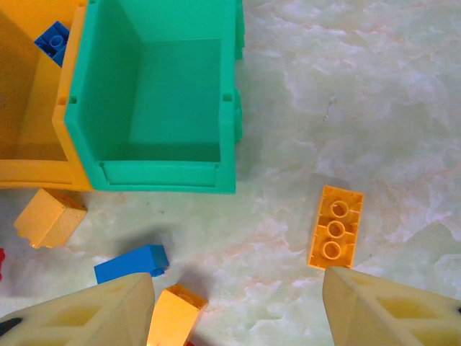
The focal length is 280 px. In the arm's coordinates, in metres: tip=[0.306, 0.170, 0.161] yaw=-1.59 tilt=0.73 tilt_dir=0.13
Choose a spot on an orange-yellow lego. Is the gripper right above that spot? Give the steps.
Orange-yellow lego: pixel (340, 209)
Going straight down, the gripper lands at: (260, 266)
Gap right in the image ≈ 0.065 m
Gap up in the image ≈ 0.042 m
Image right, in the arm's axes = (cos(yaw), sin(yaw)) = (cos(-1.59), sin(-1.59)) = (-0.019, -1.000)
Image up, in the arm's axes = (-sin(yaw), cos(yaw)) = (1.000, -0.019)
Move = gap right * image right + gap up * image up = 0.065 * (-0.019, -1.000) + 0.042 * (1.000, -0.019) = (0.041, -0.066) m
New position = tip + move = (0.306, 0.170) + (0.041, -0.066) = (0.347, 0.104) m
Distance to move = sqrt(0.041^2 + (-0.066)^2) = 0.078 m
Lined up (within 0.02 m)? 0.078 >= 0.02, so no
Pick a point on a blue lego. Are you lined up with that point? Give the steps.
Blue lego: pixel (148, 259)
Going straight down, the gripper lands at: (260, 266)
Gap right in the image ≈ -0.085 m
Gap up in the image ≈ 0.007 m
Image right, in the arm's axes = (cos(yaw), sin(yaw)) = (cos(-1.59), sin(-1.59)) = (-0.019, -1.000)
Image up, in the arm's axes = (-sin(yaw), cos(yaw)) = (1.000, -0.019)
Move = gap right * image right + gap up * image up = -0.085 * (-0.019, -1.000) + 0.007 * (1.000, -0.019) = (0.009, 0.085) m
New position = tip + move = (0.306, 0.170) + (0.009, 0.085) = (0.315, 0.255) m
Distance to move = sqrt(0.009^2 + 0.085^2) = 0.085 m
Lined up (within 0.02 m)? 0.085 >= 0.02, so no
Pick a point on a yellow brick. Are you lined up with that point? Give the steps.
Yellow brick: pixel (48, 220)
Going straight down, the gripper lands at: (260, 266)
Gap right in the image ≈ -0.174 m
Gap up in the image ≈ 0.040 m
Image right, in the arm's axes = (cos(yaw), sin(yaw)) = (cos(-1.59), sin(-1.59)) = (-0.019, -1.000)
Image up, in the arm's axes = (-sin(yaw), cos(yaw)) = (1.000, -0.019)
Move = gap right * image right + gap up * image up = -0.174 * (-0.019, -1.000) + 0.040 * (1.000, -0.019) = (0.043, 0.173) m
New position = tip + move = (0.306, 0.170) + (0.043, 0.173) = (0.349, 0.343) m
Distance to move = sqrt(0.043^2 + 0.173^2) = 0.178 m
Lined up (within 0.02 m)? 0.178 >= 0.02, so no
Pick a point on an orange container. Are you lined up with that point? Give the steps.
Orange container: pixel (39, 165)
Going straight down, the gripper lands at: (260, 266)
Gap right in the image ≈ -0.178 m
Gap up in the image ≈ 0.084 m
Image right, in the arm's axes = (cos(yaw), sin(yaw)) = (cos(-1.59), sin(-1.59)) = (-0.019, -1.000)
Image up, in the arm's axes = (-sin(yaw), cos(yaw)) = (1.000, -0.019)
Move = gap right * image right + gap up * image up = -0.178 * (-0.019, -1.000) + 0.084 * (1.000, -0.019) = (0.087, 0.176) m
New position = tip + move = (0.306, 0.170) + (0.087, 0.176) = (0.393, 0.346) m
Distance to move = sqrt(0.087^2 + 0.176^2) = 0.196 m
Lined up (within 0.02 m)? 0.196 >= 0.02, so no
